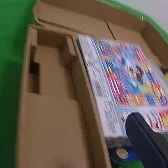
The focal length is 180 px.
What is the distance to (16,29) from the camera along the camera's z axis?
37.1 cm

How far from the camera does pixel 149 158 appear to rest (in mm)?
86

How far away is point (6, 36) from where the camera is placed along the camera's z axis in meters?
0.333

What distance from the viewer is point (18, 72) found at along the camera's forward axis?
27.8cm

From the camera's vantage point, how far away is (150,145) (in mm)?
87

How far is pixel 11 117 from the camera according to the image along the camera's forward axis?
0.218m

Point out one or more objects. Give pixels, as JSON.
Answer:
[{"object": "colourful game box", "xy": [126, 83]}, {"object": "narrow cardboard box", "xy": [55, 122]}]

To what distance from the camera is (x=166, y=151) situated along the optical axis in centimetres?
7.8

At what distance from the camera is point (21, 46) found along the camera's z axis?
1.084 feet
